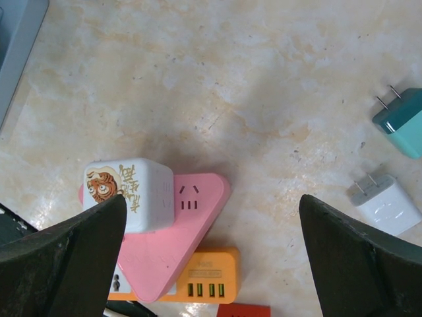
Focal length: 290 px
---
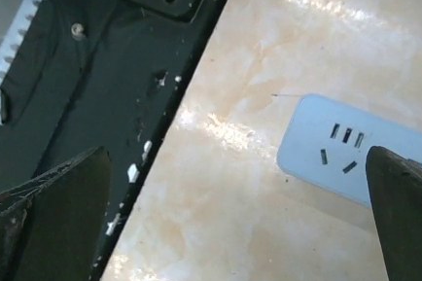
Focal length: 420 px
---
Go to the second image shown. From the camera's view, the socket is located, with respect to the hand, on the right.
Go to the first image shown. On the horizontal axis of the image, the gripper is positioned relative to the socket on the right.
